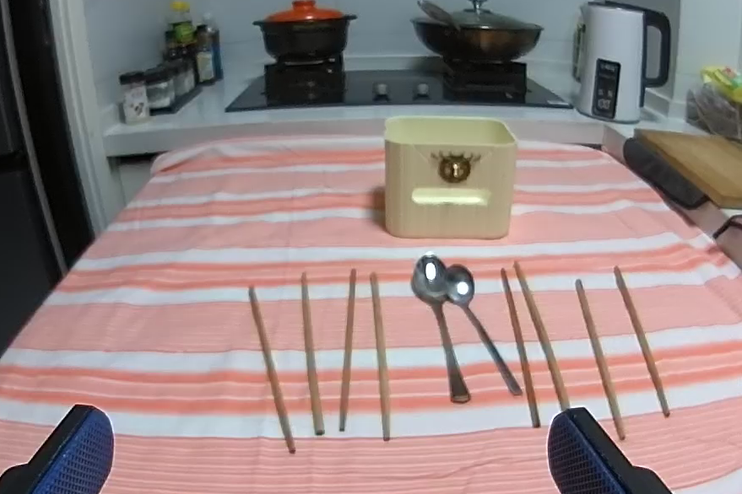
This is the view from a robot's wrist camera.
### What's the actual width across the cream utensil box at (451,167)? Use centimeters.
Roughly 15.8 cm.

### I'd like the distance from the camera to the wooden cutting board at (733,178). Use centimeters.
Roughly 60.2 cm.

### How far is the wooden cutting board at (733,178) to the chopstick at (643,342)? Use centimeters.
Roughly 40.0 cm.

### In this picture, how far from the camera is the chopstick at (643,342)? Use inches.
Roughly 17.2 in.

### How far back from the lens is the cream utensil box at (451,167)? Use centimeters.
Roughly 59.7 cm.

